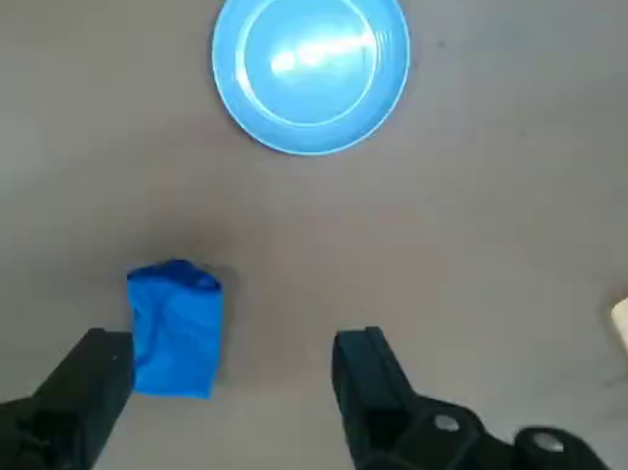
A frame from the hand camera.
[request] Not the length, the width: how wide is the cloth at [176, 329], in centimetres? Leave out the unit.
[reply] 9.5
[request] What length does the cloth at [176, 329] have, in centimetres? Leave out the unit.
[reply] 15.3
